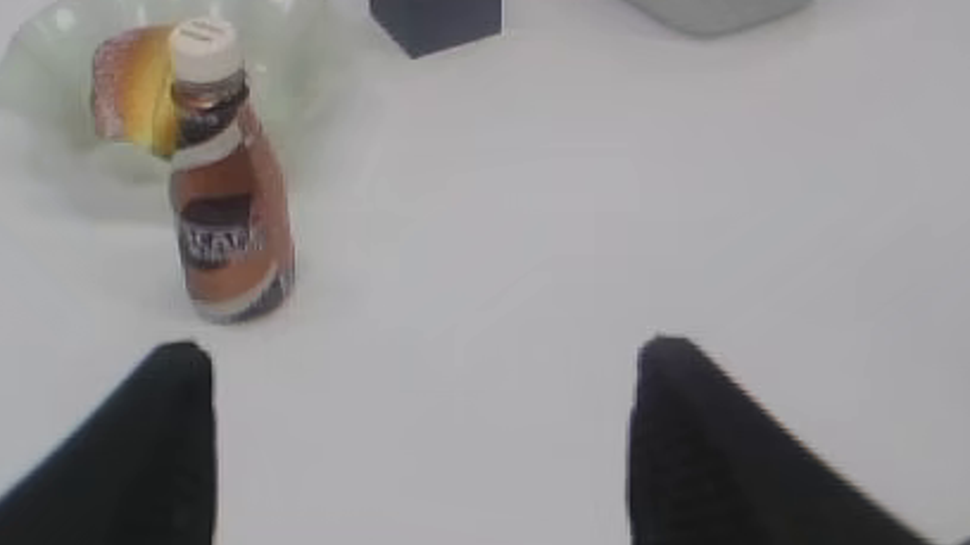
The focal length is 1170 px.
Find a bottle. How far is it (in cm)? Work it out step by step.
Pixel: (227, 177)
Opposite edges: (172, 177), (278, 160)
Apparent span = sqrt((278 - 172)^2 + (177 - 160)^2) = 107 px
True span: about 5.0 cm
Depth = focal length * true span / apparent span = 1170 * 5.0 / 107 = 54.7 cm
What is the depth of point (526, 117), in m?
0.73
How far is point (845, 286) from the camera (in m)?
0.61
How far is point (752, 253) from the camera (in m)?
0.63
